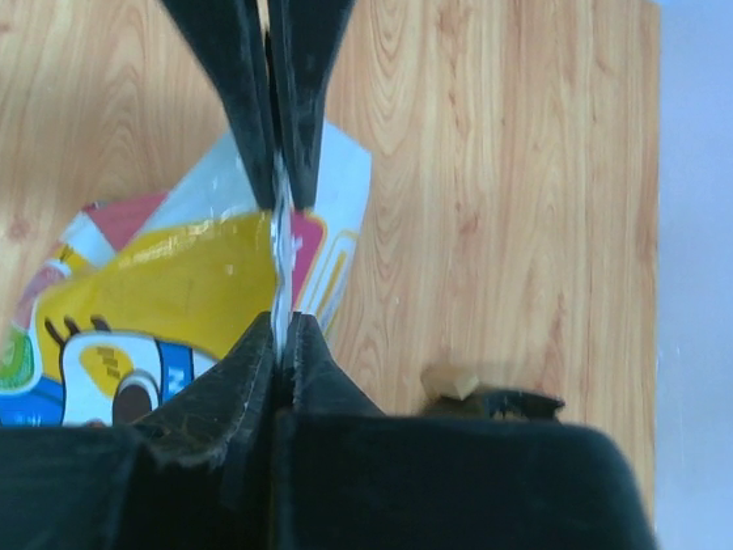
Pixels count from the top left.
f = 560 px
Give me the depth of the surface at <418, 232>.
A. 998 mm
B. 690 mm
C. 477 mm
C
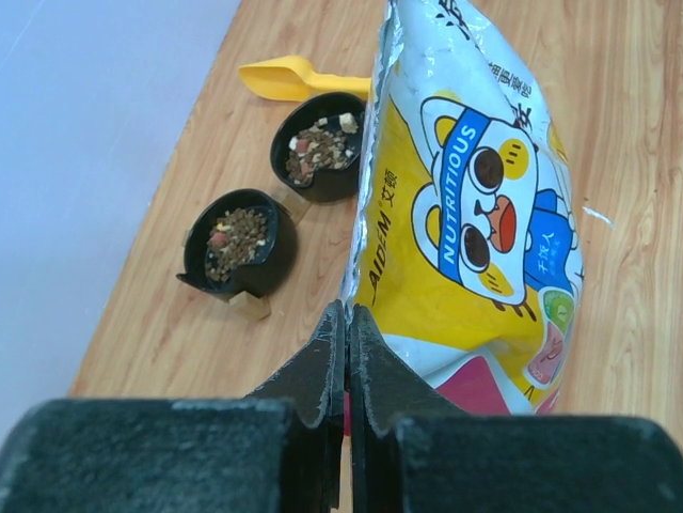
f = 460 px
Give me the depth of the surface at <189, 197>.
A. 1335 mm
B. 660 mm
B
